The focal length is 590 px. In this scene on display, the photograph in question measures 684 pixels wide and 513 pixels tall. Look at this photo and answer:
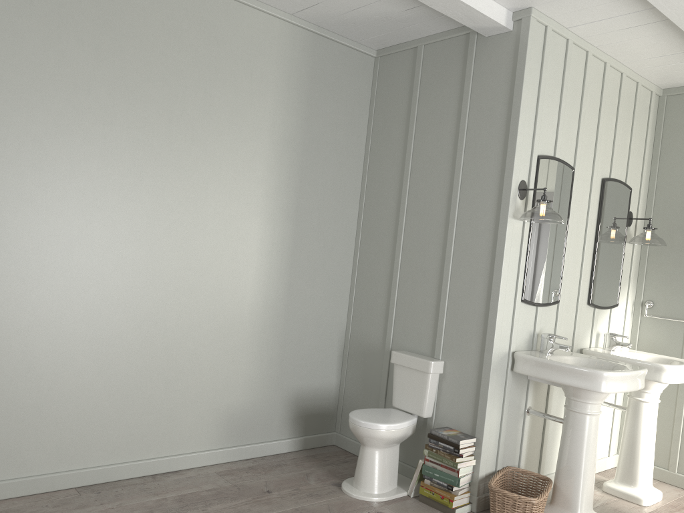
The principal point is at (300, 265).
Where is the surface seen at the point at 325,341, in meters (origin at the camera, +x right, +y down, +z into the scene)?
(0.17, 0.52, 4.05)

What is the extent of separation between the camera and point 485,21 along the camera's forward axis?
126 inches

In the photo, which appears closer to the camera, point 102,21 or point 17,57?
point 17,57

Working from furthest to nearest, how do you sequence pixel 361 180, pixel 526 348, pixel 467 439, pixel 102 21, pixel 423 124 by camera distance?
1. pixel 361 180
2. pixel 423 124
3. pixel 526 348
4. pixel 467 439
5. pixel 102 21

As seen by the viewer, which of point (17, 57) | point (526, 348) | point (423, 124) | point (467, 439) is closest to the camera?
point (17, 57)

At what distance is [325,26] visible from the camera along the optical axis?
3.76 metres

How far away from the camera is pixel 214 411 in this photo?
3.54 metres

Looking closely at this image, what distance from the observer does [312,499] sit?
321 cm

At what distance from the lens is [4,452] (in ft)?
9.29

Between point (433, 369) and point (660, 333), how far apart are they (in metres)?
1.96

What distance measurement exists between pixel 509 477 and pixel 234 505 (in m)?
1.60

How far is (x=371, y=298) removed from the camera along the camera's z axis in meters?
4.00

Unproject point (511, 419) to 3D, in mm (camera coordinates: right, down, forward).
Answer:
(1227, 892, 3432)

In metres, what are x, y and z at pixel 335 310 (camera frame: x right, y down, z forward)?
(0.24, 0.31, 4.09)

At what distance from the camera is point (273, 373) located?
3.80 meters

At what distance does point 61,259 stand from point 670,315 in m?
4.01

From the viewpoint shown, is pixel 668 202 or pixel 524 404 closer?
pixel 524 404

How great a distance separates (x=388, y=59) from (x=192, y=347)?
232cm

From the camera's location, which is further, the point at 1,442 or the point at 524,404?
the point at 524,404

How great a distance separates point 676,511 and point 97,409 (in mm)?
3468

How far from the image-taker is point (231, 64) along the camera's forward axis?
135 inches

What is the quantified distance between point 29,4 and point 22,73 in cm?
32

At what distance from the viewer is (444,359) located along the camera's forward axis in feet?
11.5
